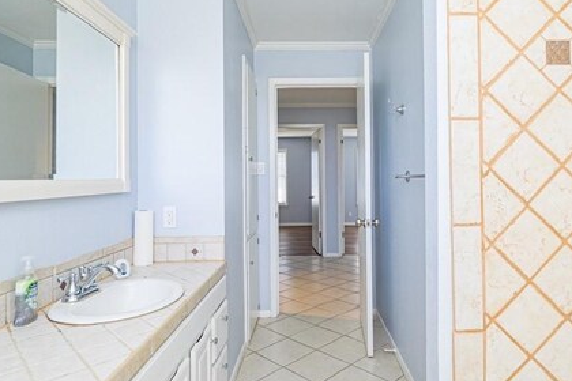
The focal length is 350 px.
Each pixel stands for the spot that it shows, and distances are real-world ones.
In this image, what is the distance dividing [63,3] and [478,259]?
1.70 meters

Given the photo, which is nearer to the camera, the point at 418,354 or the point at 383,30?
the point at 418,354

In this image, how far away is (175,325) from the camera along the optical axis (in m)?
1.16

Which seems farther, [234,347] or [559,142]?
[234,347]

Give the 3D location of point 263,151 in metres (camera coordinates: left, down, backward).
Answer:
(0.19, -0.36, -3.30)

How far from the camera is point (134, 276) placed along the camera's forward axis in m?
1.60

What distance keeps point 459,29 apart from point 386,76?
166 cm

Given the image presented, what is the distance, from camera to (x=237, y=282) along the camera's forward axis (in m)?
2.26

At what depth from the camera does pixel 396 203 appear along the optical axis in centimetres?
234

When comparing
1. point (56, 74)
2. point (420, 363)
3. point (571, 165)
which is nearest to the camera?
point (571, 165)

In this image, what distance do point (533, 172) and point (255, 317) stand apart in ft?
8.24

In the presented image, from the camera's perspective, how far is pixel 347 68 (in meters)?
3.25

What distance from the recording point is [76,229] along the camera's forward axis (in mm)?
1453

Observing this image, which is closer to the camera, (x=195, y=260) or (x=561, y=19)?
(x=561, y=19)

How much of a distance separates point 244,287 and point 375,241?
1.28 metres

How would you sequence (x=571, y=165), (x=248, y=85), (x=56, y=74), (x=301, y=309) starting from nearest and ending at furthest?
1. (x=571, y=165)
2. (x=56, y=74)
3. (x=248, y=85)
4. (x=301, y=309)

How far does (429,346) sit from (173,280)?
1028mm

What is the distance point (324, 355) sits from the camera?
96.1 inches

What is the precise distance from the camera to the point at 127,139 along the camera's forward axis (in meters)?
1.82

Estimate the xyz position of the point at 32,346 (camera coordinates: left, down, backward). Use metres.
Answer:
(0.66, 0.41, -0.97)

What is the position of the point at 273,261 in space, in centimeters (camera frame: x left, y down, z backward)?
(10, 66, -326)

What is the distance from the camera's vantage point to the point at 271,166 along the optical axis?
10.8ft

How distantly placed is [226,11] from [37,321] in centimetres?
175
